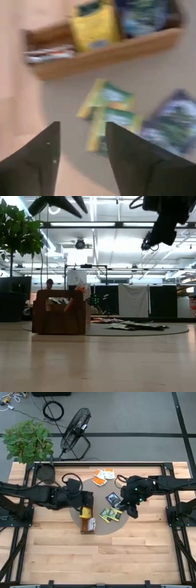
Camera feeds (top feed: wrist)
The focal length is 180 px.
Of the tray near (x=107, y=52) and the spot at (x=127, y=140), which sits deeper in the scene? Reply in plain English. The tray near (x=107, y=52) is deeper.
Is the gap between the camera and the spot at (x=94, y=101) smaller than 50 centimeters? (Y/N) Y.
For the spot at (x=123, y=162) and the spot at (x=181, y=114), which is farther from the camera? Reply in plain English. I think the spot at (x=181, y=114).
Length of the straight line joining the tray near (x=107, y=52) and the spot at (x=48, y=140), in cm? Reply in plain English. It comes to 24.3 centimeters.
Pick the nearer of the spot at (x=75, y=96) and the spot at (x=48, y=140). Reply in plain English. The spot at (x=48, y=140) is closer to the camera.
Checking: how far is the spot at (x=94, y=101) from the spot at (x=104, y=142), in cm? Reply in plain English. Somewhere around 6.9 centimeters.
